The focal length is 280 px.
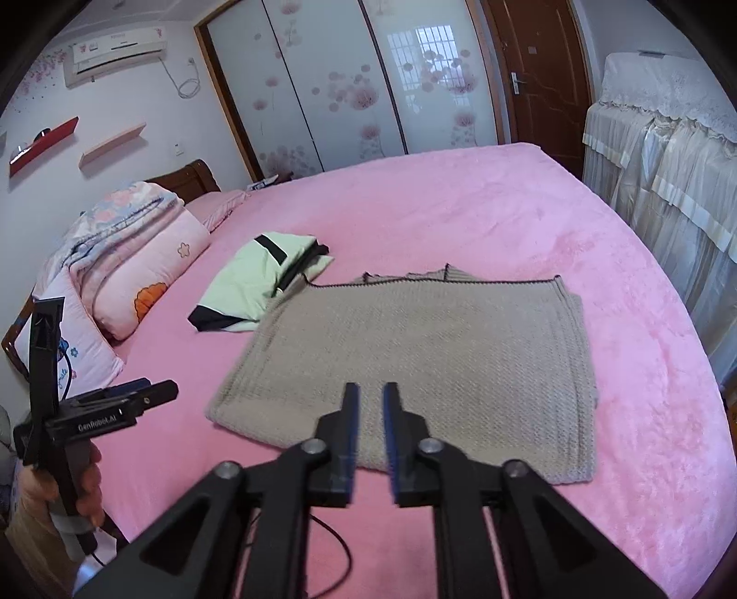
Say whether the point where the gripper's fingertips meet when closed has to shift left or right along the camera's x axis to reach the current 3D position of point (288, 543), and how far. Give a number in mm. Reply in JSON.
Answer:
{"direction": "left", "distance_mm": 18}

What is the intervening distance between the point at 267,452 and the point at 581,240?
0.672 metres

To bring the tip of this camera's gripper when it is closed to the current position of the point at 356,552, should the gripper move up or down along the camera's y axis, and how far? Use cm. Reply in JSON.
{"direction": "down", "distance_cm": 19.4}

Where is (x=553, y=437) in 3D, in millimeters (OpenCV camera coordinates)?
(196, 128, 235)

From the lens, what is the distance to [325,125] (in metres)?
1.777

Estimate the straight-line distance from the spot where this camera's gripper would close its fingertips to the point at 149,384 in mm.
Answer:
191

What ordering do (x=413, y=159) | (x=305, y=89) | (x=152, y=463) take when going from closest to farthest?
(x=152, y=463)
(x=413, y=159)
(x=305, y=89)

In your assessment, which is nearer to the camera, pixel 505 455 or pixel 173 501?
pixel 505 455

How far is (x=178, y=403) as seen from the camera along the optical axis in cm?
42.7

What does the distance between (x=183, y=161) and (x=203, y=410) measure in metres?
1.953

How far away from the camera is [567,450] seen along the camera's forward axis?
21.7 centimetres

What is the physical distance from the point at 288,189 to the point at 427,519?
1.546m

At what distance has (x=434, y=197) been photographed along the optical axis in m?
0.770

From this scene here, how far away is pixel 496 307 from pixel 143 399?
0.430m

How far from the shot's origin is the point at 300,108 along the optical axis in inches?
66.55

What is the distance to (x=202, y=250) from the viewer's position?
103.4cm

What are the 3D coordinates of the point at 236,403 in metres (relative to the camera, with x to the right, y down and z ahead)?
(-0.206, 0.133, 0.383)

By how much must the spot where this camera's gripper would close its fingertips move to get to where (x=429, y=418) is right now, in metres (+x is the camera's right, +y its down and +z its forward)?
(0.065, 0.078, 0.173)

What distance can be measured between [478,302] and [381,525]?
1.058 ft

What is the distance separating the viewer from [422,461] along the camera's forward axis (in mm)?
74

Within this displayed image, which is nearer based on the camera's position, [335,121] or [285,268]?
[285,268]

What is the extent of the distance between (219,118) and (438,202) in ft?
7.201

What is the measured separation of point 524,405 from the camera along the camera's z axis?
271mm

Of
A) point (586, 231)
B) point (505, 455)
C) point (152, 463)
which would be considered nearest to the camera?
point (505, 455)

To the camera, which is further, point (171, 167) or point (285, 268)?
point (171, 167)

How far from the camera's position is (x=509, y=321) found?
0.354 meters

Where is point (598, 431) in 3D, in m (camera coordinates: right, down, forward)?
(0.252, 0.127, 0.216)
